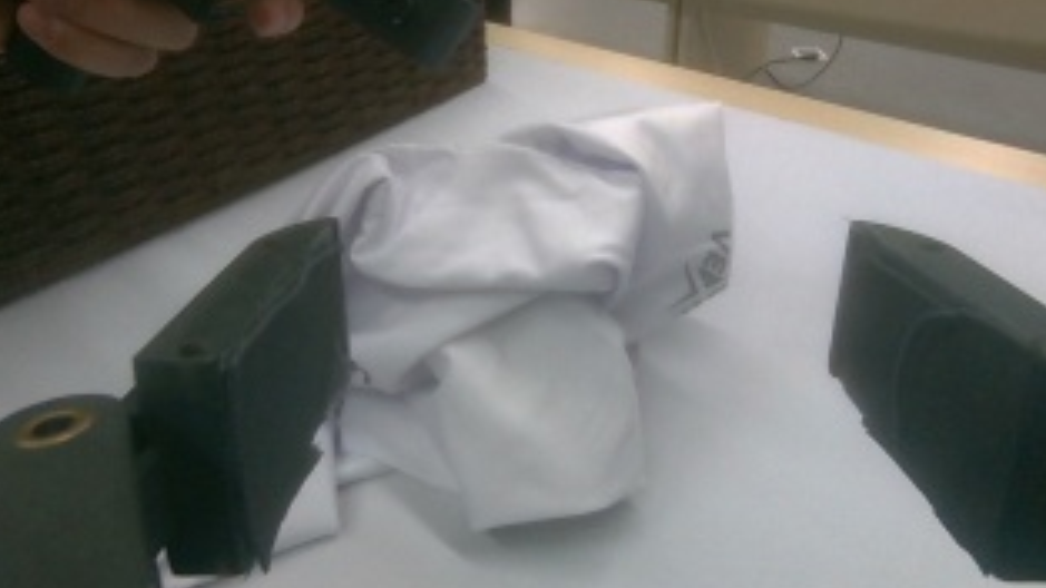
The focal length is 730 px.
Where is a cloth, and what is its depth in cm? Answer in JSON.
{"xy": [536, 265], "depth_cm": 22.4}
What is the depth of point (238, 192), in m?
0.42
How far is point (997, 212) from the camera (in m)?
0.40
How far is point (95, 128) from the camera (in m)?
0.35
